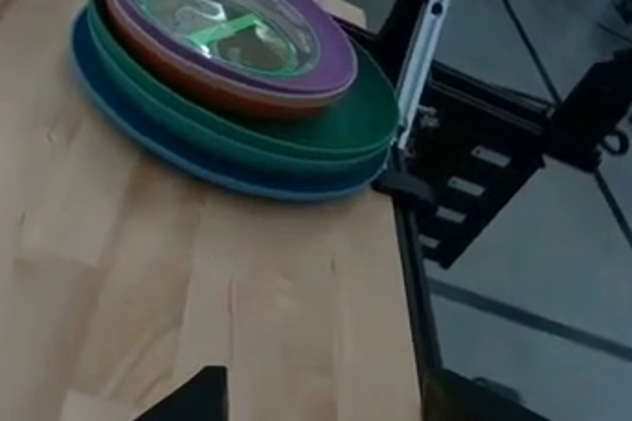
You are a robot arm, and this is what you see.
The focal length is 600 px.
- forward gap from the fingertips along the tool axis to the purple plate near (228, 17) (centimetres): 38.2
- the green plate near (346, 135) distance from fingertips (centimetres): 37.9
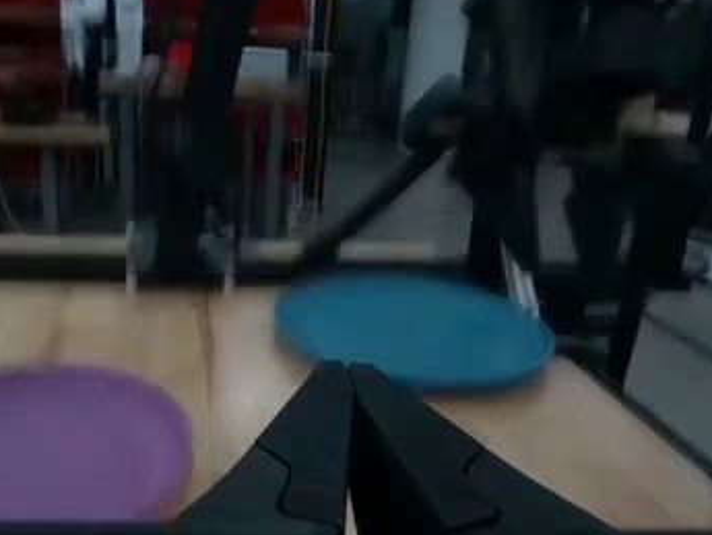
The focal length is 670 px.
- forward gap from the fingertips along the tool axis to the purple plate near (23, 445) (centimetres): 24.9
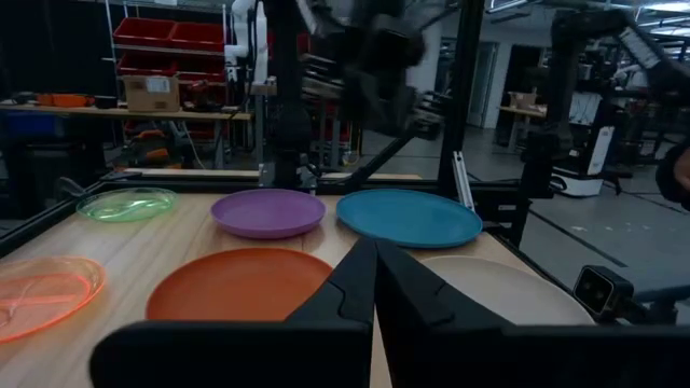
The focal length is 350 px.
- forward gap from the fingertips along the tool axis to the orange plate near (243, 285) (centimetres): 27.0
